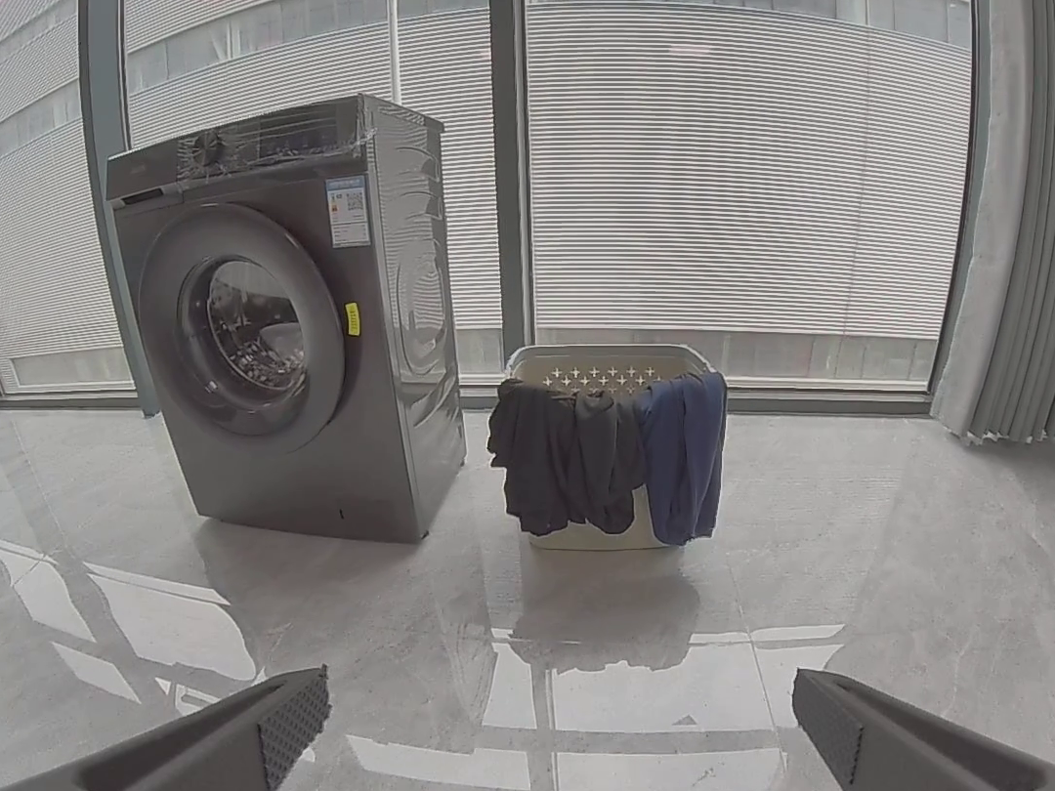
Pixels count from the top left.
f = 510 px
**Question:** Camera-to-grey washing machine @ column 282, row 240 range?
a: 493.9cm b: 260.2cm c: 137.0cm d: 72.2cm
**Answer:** d

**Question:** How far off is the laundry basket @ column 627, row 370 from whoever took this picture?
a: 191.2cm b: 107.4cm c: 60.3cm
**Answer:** b

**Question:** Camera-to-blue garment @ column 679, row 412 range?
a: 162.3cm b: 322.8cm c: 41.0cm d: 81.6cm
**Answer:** d

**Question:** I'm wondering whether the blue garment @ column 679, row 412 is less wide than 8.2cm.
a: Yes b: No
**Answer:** b

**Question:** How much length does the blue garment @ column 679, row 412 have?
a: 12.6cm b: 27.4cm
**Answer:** b

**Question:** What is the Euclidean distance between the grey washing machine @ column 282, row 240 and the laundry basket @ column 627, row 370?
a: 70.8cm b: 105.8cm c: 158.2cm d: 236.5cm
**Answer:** a

